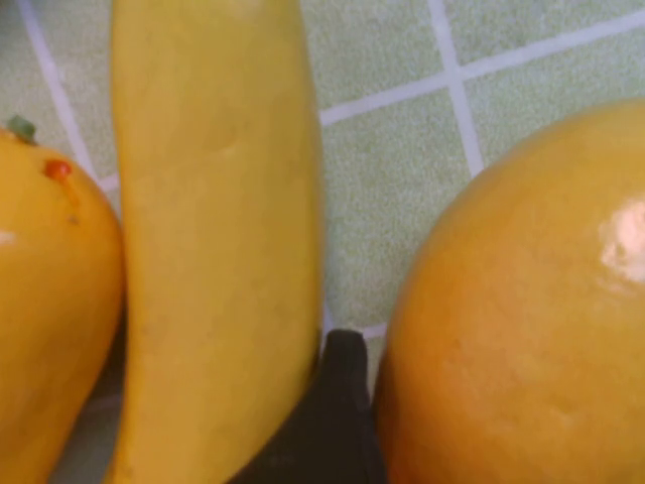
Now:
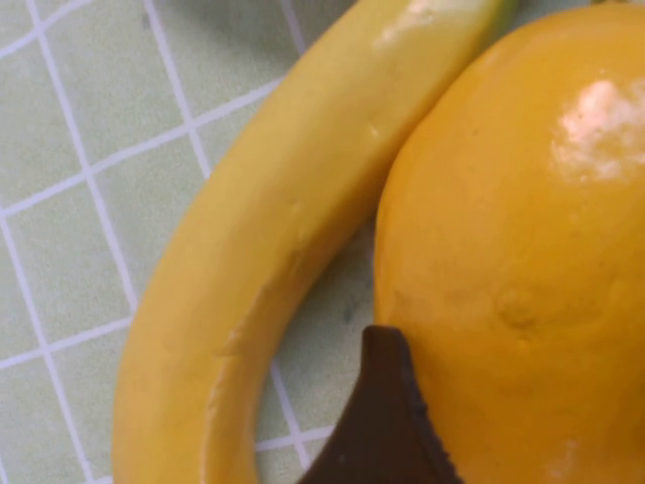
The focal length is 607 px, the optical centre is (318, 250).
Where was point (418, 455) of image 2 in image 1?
on the gripper
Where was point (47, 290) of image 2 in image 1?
out of view
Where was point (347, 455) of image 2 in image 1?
on the gripper
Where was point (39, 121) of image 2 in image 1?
out of view
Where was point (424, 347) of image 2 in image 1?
moved
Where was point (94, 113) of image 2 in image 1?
out of view
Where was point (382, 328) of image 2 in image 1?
on the gripper
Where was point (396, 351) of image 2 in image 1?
on the gripper
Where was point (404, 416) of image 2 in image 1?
on the gripper
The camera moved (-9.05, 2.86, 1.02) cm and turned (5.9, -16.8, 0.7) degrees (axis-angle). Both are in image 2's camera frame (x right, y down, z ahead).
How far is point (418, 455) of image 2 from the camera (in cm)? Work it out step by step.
In image 1: it moves with the camera, so can't triangulate
Depth by eye ≈ 6.8 cm
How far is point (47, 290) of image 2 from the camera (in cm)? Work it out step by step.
In image 1: out of view, so can't triangulate
Depth by eye ≈ 23.5 cm
